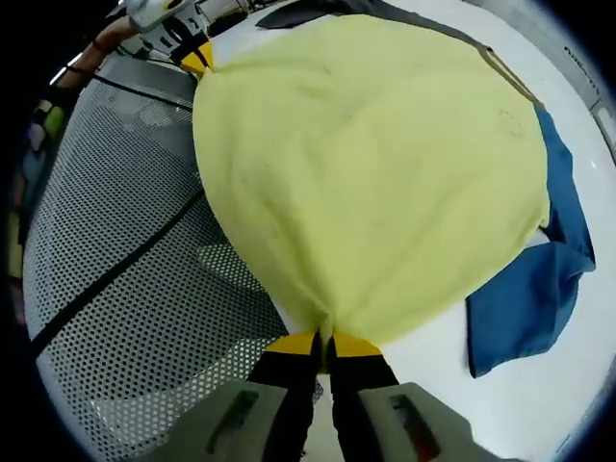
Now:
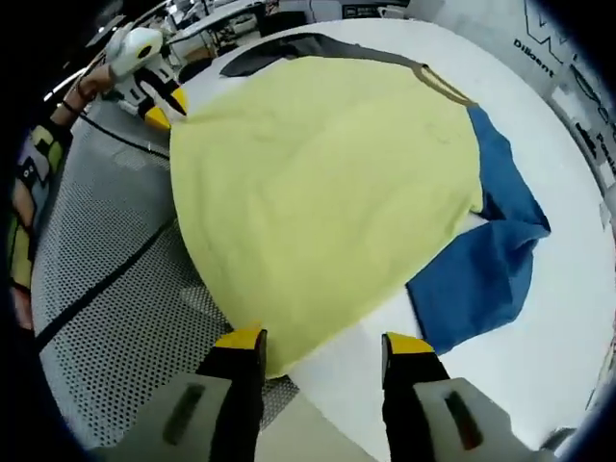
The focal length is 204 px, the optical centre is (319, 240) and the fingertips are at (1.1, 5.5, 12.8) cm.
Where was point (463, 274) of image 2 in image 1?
[517, 295]
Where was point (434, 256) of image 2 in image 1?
[501, 269]
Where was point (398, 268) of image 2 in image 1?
[469, 276]
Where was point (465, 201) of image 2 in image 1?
[537, 211]
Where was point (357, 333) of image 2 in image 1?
[408, 344]
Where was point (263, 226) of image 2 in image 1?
[308, 198]
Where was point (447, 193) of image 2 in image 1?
[519, 198]
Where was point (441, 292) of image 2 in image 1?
[495, 310]
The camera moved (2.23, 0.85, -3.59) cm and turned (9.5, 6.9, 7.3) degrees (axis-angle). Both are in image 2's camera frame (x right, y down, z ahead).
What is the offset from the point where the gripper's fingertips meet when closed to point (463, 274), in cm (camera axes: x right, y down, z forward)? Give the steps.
Match in image 1: (517, 295)
Lens distortion: too large to triangulate
Estimated depth ≈ 13.9 cm
Right of the camera ≈ 12.1 cm
Down from the camera ≈ 2.9 cm
From the fingertips = (right, down, depth) − fingertips = (12.1, 2.9, 13.9) − (1.1, 5.5, 12.8) = (11.0, -2.6, 1.1) cm
Between the fingers? no
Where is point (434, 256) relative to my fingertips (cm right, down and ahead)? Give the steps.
Match in image 1: (501, 269)
Lens distortion: too large to triangulate
Estimated depth ≈ 14.5 cm
Right of the camera ≈ 9.3 cm
Down from the camera ≈ 1.3 cm
From the fingertips = (right, down, depth) − fingertips = (9.3, 1.3, 14.5) − (1.1, 5.5, 12.8) = (8.2, -4.2, 1.7) cm
Between the fingers? no
